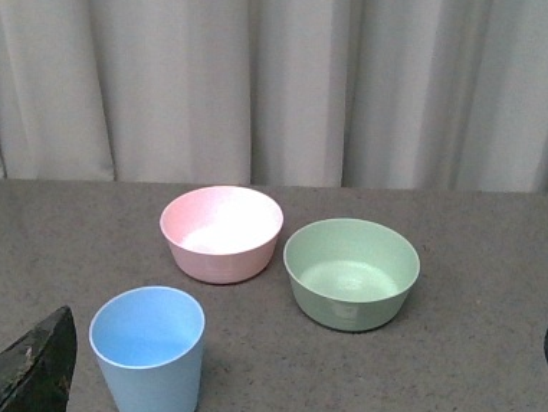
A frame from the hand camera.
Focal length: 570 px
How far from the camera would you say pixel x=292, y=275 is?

0.497 m

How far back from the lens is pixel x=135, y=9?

0.613 m

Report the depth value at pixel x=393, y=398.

0.442 m

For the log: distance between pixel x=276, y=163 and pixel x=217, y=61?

0.159 m

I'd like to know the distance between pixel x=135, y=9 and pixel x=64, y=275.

0.293 m

